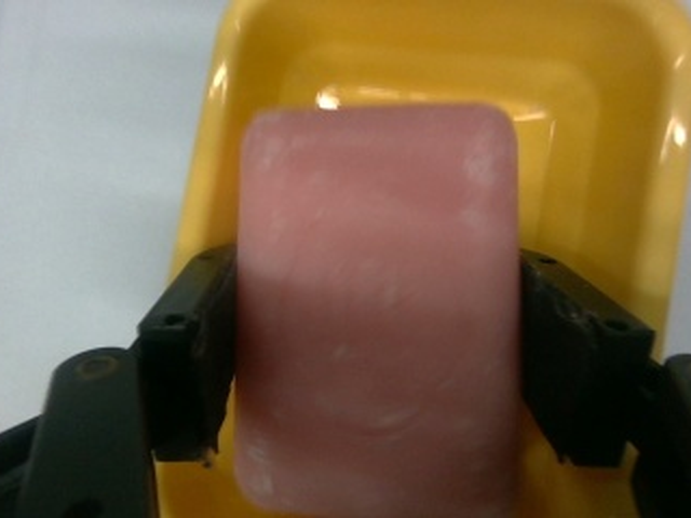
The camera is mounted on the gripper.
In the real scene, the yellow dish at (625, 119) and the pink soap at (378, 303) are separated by 6.4 centimeters, point to point.
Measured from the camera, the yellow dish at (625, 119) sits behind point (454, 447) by 2.3 centimeters.
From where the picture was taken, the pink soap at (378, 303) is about 7.2 centimeters away.
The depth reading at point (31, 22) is 14.6 centimeters.
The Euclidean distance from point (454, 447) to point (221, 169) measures 7.0 centimeters.
